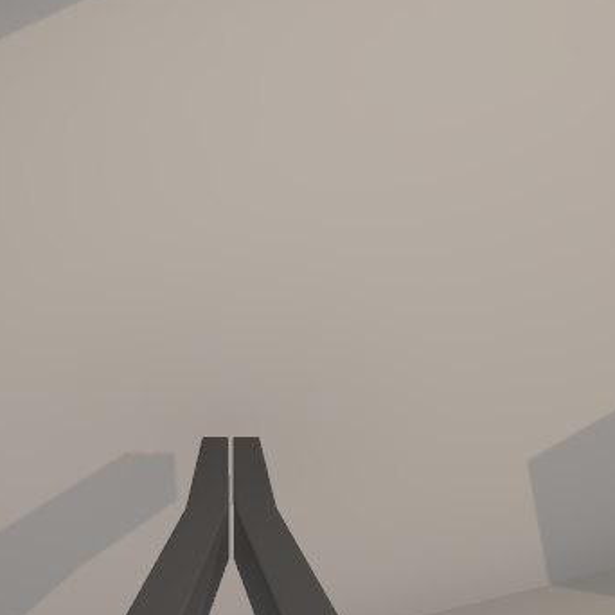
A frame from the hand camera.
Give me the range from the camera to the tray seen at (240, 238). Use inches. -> 4.1in
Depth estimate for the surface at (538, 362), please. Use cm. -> 12.4cm
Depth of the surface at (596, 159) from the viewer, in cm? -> 10.4cm
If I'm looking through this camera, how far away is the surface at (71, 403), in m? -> 0.116m
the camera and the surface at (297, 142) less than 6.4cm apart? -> no
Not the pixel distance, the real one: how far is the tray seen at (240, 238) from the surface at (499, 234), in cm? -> 4.1cm
